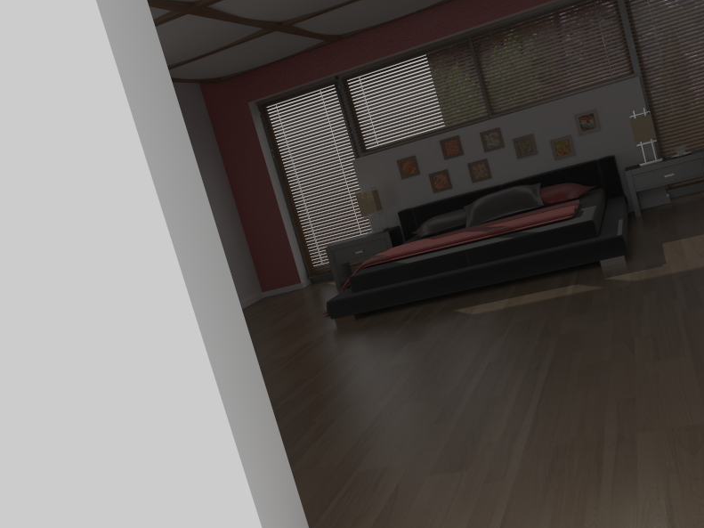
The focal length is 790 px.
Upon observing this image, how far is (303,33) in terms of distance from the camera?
277 inches

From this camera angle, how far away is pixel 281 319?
6979mm

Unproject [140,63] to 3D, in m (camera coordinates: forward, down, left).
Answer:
(1.78, -0.45, 0.47)

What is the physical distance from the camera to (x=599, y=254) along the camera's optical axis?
517 cm

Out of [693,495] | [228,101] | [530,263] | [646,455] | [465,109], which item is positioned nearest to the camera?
[693,495]

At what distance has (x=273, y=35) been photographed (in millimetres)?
6824

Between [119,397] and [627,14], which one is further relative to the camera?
[627,14]

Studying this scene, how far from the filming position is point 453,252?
5671 millimetres

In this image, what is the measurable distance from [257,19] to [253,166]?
279cm

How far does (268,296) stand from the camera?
8920 mm

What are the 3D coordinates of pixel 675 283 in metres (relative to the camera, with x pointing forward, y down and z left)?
(4.22, 0.11, -1.75)

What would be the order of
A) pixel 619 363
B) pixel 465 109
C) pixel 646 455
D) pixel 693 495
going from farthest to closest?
pixel 465 109 → pixel 619 363 → pixel 646 455 → pixel 693 495

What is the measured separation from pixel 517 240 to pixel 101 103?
4.14 meters

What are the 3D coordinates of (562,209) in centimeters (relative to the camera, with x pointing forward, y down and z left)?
(593, -41, -160)

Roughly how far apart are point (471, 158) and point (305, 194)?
197cm

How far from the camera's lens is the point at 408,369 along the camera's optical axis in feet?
13.3

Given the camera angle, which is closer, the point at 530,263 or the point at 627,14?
the point at 530,263

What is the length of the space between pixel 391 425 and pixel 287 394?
3.70 feet

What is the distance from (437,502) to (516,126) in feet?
18.8

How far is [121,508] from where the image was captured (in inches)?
76.0

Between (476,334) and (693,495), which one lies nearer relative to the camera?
(693,495)

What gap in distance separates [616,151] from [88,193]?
6.39m

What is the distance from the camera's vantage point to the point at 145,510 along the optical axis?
191 centimetres
